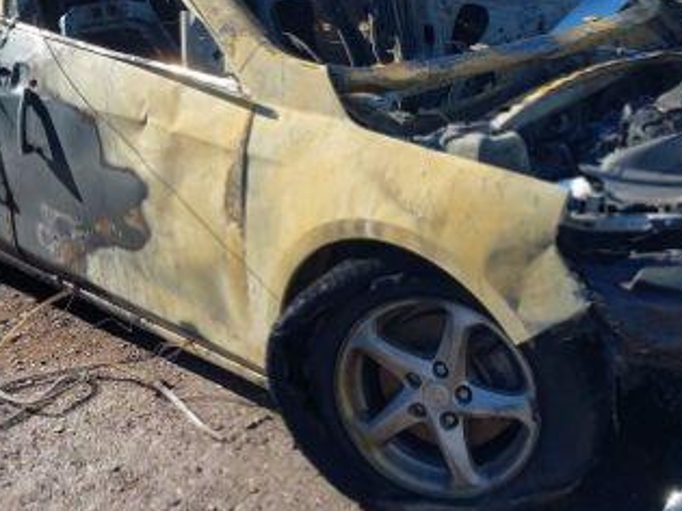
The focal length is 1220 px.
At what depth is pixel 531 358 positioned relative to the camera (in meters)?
2.76

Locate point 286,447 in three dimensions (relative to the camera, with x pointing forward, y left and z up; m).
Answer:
(3.63, 0.16, -0.56)

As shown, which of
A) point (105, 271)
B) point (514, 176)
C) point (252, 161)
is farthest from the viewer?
point (105, 271)

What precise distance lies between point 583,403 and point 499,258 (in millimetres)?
386

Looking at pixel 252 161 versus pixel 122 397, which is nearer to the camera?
pixel 252 161

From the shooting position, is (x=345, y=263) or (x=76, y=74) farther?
(x=76, y=74)

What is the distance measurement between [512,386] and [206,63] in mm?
1286

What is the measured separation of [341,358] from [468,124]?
69cm

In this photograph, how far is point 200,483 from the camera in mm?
3522

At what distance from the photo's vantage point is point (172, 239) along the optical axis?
3.55 meters

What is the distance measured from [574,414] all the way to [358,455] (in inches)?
26.8

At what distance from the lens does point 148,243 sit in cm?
366

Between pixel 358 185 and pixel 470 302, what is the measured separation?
0.40 meters

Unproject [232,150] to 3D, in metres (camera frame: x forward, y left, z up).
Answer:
(3.30, 0.29, 0.28)

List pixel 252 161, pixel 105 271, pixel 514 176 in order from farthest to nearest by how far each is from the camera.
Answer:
1. pixel 105 271
2. pixel 252 161
3. pixel 514 176

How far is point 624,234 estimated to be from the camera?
2.69 metres

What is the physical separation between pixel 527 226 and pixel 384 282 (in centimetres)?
45

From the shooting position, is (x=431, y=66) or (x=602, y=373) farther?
(x=431, y=66)

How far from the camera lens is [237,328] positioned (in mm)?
3461

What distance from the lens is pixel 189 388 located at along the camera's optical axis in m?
4.02

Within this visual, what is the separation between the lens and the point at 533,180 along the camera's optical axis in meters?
2.72

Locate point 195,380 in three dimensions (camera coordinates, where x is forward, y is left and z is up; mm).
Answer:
(4071, 473, -406)

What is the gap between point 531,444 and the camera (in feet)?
9.56
